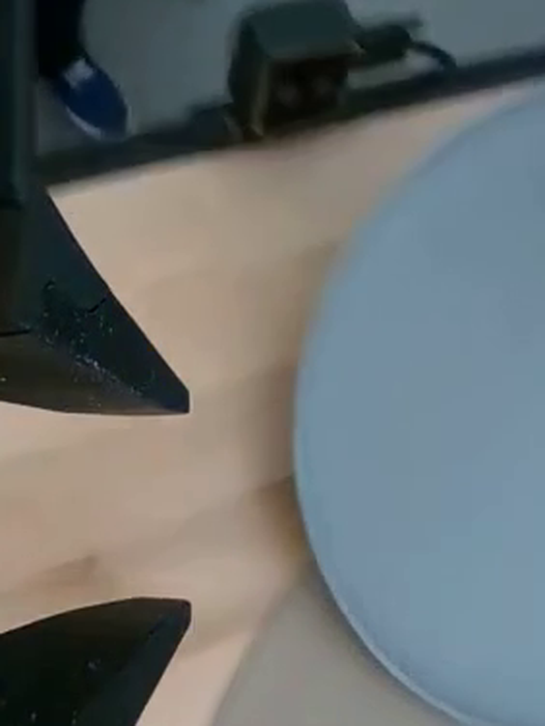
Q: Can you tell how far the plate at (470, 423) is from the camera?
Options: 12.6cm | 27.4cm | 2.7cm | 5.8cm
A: 27.4cm
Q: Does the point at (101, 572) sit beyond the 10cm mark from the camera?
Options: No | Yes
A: Yes
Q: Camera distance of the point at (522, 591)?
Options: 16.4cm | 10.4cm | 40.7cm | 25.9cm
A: 25.9cm
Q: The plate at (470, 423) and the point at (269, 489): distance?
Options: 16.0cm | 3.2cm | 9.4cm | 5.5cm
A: 9.4cm
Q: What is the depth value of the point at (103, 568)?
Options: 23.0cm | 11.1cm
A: 23.0cm
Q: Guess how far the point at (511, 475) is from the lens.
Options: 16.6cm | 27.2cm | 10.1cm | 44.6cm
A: 27.2cm
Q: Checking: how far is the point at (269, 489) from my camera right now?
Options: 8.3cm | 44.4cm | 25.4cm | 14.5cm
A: 25.4cm
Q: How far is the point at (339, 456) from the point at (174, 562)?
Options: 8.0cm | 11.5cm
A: 8.0cm
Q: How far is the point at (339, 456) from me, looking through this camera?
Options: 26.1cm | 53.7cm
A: 26.1cm
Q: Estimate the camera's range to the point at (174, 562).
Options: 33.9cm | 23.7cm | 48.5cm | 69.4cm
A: 23.7cm
